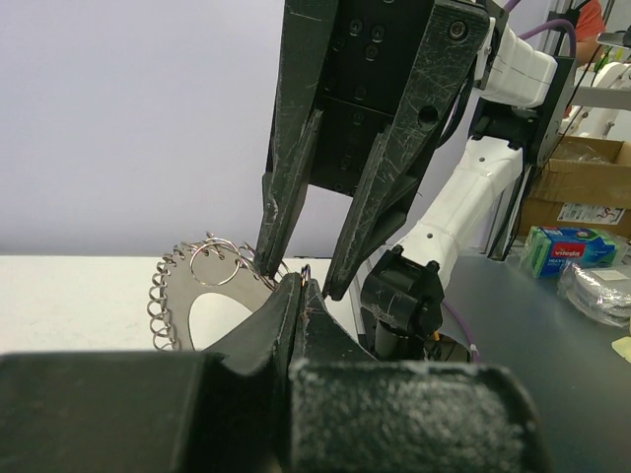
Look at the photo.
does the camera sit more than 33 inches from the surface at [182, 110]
no
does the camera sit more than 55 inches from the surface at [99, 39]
no
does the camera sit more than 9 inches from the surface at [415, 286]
yes
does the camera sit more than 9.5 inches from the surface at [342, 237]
no
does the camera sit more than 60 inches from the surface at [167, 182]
no
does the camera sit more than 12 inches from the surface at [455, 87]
no
